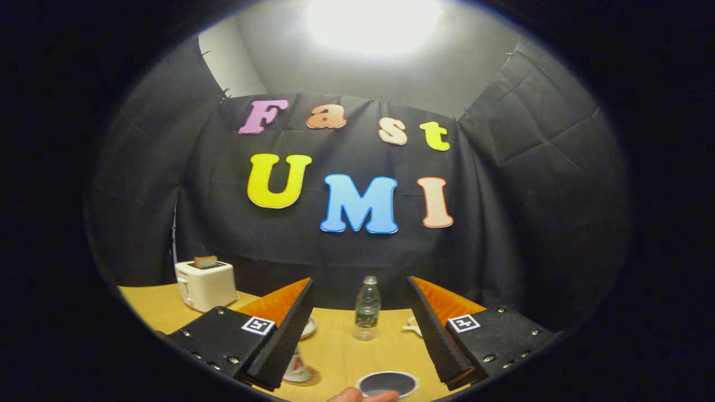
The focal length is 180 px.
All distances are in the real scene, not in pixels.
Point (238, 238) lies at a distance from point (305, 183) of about 42.9 cm.
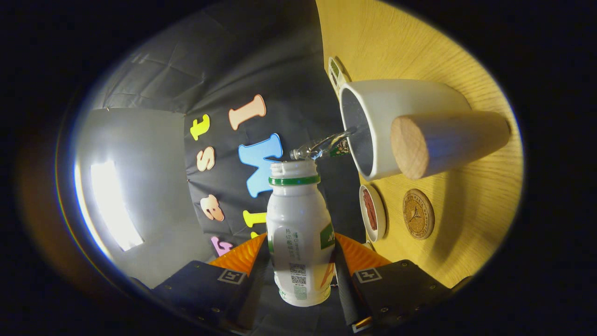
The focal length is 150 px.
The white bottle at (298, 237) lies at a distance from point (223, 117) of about 111.2 cm.
